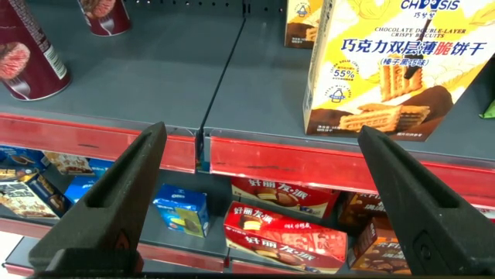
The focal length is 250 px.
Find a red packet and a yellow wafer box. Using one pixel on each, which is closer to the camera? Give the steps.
Red packet: pixel (287, 232), depth ~ 50.6 cm
Yellow wafer box: pixel (387, 66), depth ~ 19.4 cm
Compare the depths: 19.4 < 50.6
Closer to the camera: yellow wafer box
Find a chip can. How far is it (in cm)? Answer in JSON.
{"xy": [27, 53], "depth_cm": 26.8}
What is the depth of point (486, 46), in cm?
17.6
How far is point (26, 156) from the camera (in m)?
0.688
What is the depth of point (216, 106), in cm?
29.1
